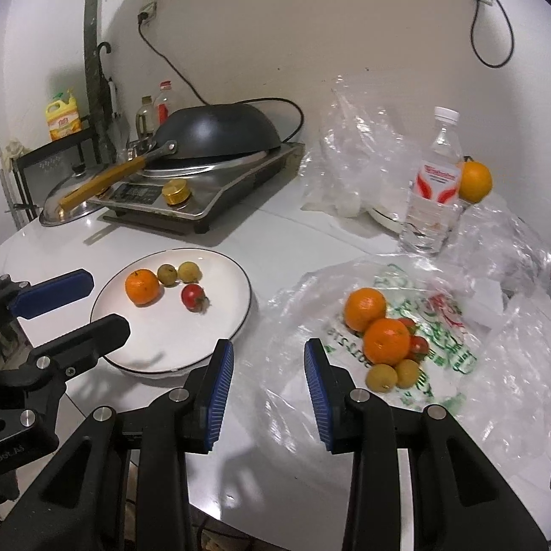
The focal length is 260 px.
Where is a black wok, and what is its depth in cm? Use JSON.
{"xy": [212, 127], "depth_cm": 43.4}
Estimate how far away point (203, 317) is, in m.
0.264
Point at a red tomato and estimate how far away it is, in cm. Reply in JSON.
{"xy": [192, 296], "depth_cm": 25.8}
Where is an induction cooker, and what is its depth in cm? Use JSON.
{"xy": [204, 191], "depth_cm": 35.4}
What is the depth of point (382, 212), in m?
0.386
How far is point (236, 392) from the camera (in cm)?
20.7
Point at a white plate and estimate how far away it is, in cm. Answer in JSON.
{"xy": [204, 339], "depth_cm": 24.2}
